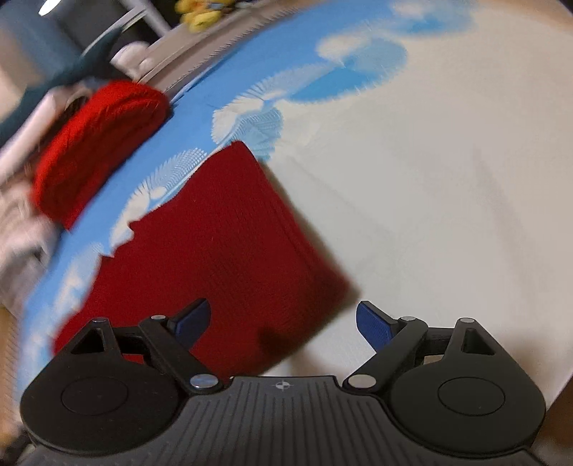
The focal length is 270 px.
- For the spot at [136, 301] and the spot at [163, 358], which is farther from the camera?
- the spot at [136, 301]
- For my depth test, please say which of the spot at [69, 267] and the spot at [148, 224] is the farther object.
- the spot at [69, 267]
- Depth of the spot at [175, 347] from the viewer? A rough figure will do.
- 3 in
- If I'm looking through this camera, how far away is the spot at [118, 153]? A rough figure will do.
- 28 in
